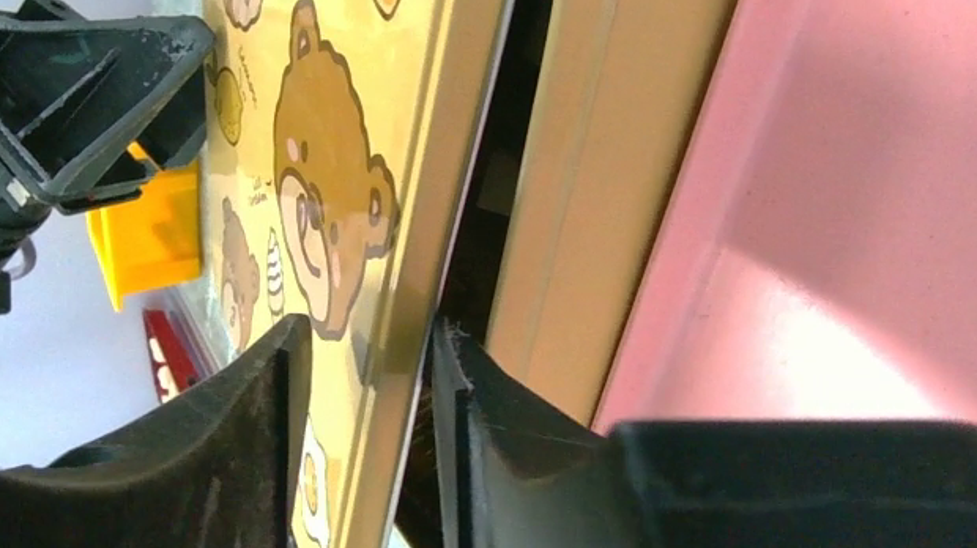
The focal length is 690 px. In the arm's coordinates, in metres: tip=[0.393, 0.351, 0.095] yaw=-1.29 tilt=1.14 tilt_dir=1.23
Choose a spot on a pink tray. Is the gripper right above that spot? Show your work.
Pink tray: at (848, 288)
Spot straight below the gripper: (373, 331)
Offset right in the image ≈ 0.056 m
Offset up in the image ≈ 0.013 m
Image right, in the arm's axes = (cos(yaw), sin(yaw)) = (cos(-1.29), sin(-1.29)) = (0.277, -0.961)
Image up, in the arm's axes = (-sin(yaw), cos(yaw)) = (0.961, 0.277)
Move = offset right · image right + offset up · image up = 0.056 · (0.277, -0.961) + 0.013 · (0.961, 0.277) = (0.028, -0.050) m
New position = tip + move = (0.393, 0.351) + (0.028, -0.050) = (0.421, 0.301) m
Length of the move = √(0.028² + (-0.050)²) = 0.057 m
Lined up (within 0.02 m)? 0.057 ≥ 0.02, so no
